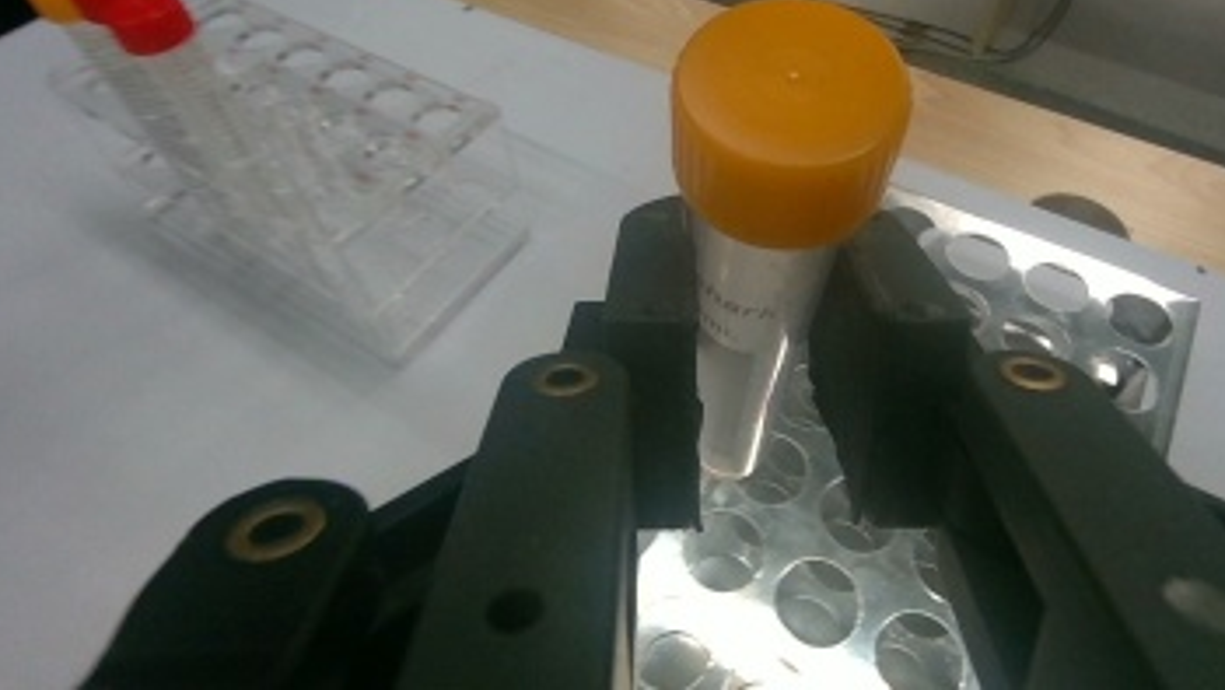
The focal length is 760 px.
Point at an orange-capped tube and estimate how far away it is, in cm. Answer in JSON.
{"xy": [789, 85], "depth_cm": 5.8}
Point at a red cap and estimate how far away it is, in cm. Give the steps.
Pixel: (152, 22)
Edge pixels: (119, 40), (177, 1)
Span in pixels = sqrt((177 - 119)**2 + (40 - 1)**2) = 70 px
Real span ~ 1.9 cm
Depth = focal length * real span / span in pixels = 760 * 1.9 / 70 = 20.6 cm
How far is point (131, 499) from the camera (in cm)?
25.5
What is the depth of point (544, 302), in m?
0.310
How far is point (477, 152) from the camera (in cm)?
30.8
